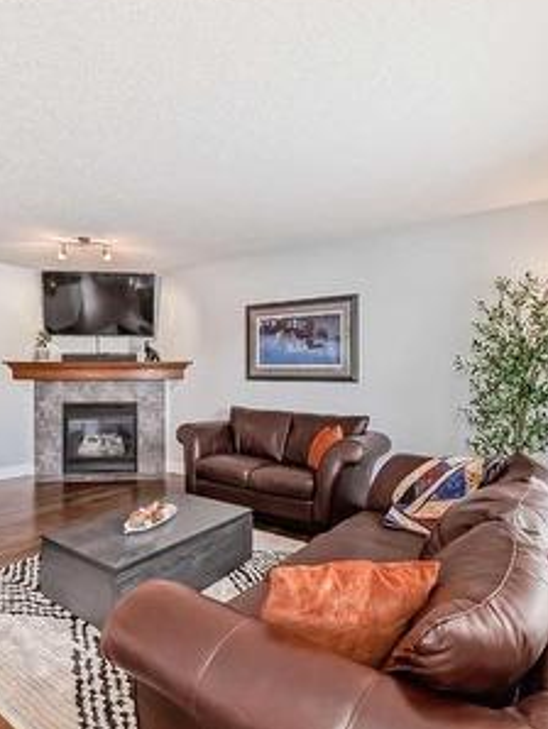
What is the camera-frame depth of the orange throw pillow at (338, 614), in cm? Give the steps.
Edge pixels: (262, 599), (428, 599)
Actual span across the view ≈ 35.9 cm
Span in pixels = 428 − 262 = 166 px
Focal length ≈ 500 px
Distance from the camera = focal length × actual span ÷ span in pixels = 500 × 35.9 ÷ 166 = 108.1 cm
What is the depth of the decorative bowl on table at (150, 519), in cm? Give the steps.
Edge pixels: (123, 529), (177, 506)
Actual span across the view ≈ 30.9 cm
Span in pixels = √((177 − 123)² + (529 − 506)²) = 59 px
Distance from the camera = focal length × actual span ÷ span in pixels = 500 × 30.9 ÷ 59 = 261.9 cm
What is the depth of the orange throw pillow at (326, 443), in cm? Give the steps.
Edge pixels: (342, 426), (308, 467)
Actual span across the view ≈ 40.9 cm
Span in pixels = √((342 − 308)² + (467 − 426)²) = 53 px
Distance from the camera = focal length × actual span ÷ span in pixels = 500 × 40.9 ÷ 53 = 385.8 cm
